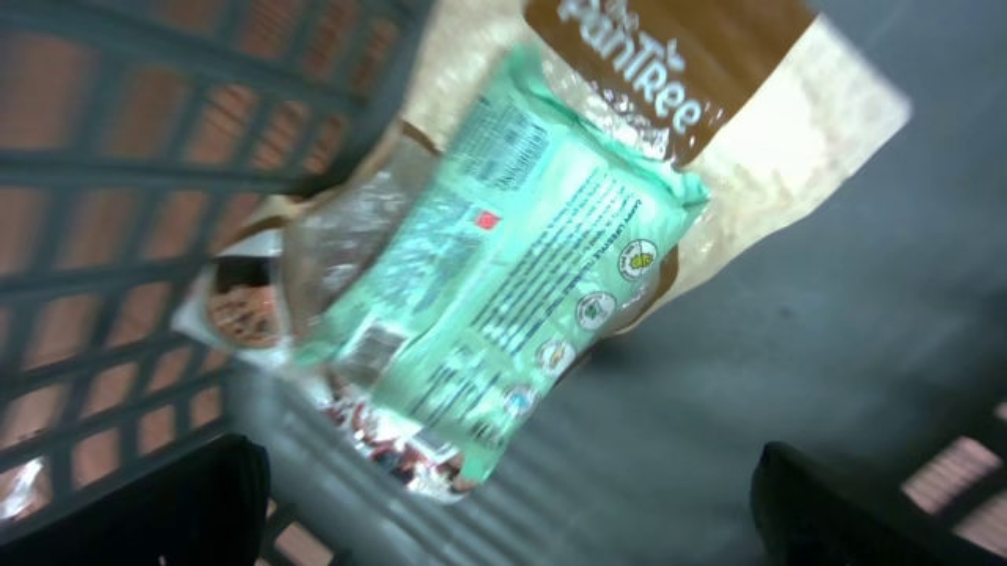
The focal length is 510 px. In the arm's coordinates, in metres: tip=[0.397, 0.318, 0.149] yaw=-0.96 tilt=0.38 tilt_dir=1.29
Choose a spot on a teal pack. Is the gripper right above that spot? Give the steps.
Teal pack: at (551, 214)
Going straight down, the gripper lands at: (553, 364)
Error right in the image ≈ -0.001 m
Error up in the image ≈ 0.045 m
Image right, in the arm's axes = (cos(yaw), sin(yaw)) = (cos(-0.96), sin(-0.96)) = (0.574, -0.819)
Image up, in the arm's axes = (-sin(yaw), cos(yaw)) = (0.819, 0.574)
Move = error right · image right + error up · image up = -0.001 · (0.574, -0.819) + 0.045 · (0.819, 0.574) = (0.036, 0.027) m
Goal = tip + move = (0.397, 0.318) + (0.036, 0.027) = (0.433, 0.345) m
Distance to move = √(0.036² + 0.027²) = 0.045 m
Lined up (within 0.02 m)? 0.045 ≥ 0.02, so no
